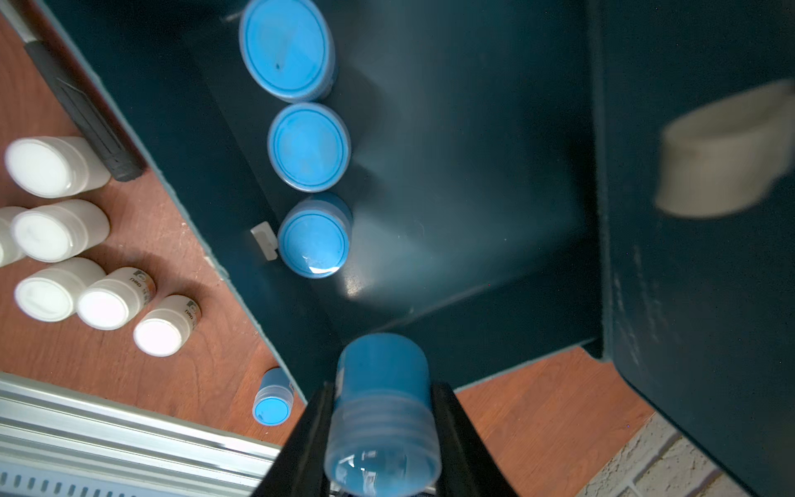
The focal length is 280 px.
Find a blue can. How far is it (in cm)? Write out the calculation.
Location: (285, 33)
Edges: (241, 51), (335, 51)
Span in pixels = 335 - 241 = 94 px
Physical span ≈ 3.4 cm
Distance = focal length · physical span / span in pixels = 280 · 3.4 / 94 = 10.1 cm
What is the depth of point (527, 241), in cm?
17.6
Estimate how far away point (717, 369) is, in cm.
7.5
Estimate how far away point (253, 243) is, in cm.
12.4
